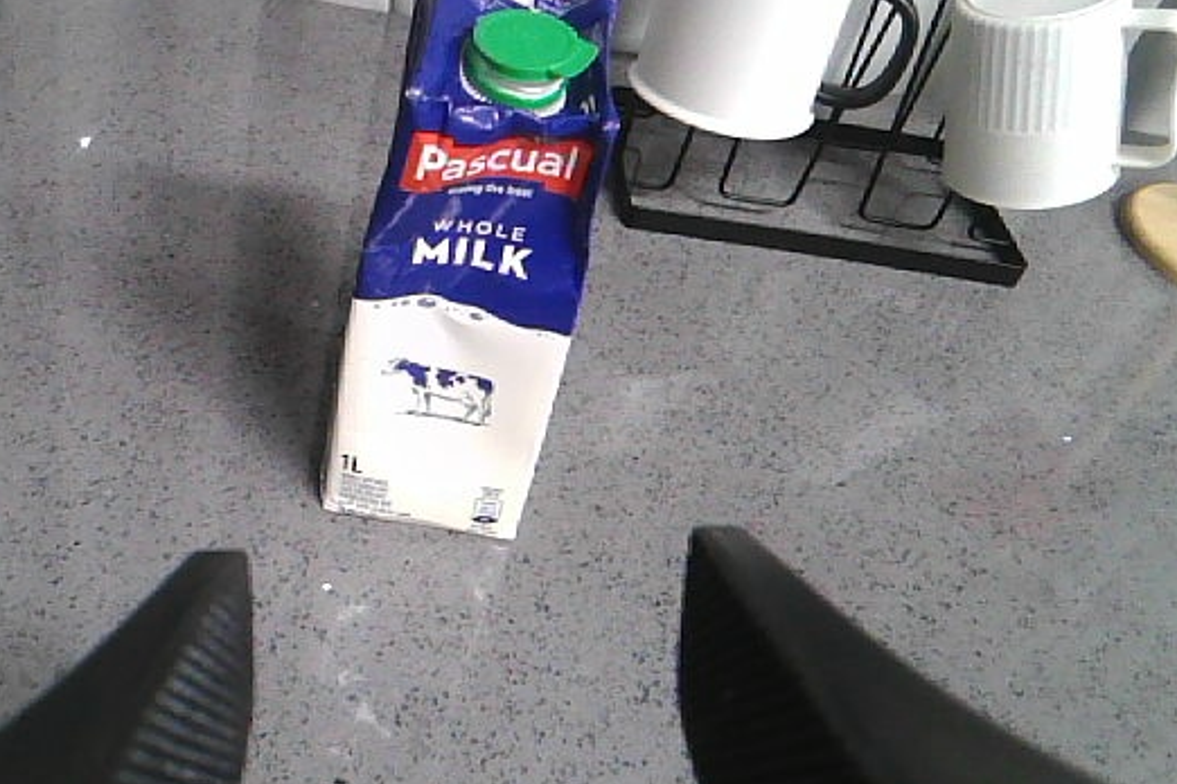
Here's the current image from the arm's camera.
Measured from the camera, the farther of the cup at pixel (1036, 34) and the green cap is the cup.
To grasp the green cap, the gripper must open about 3.0 cm.
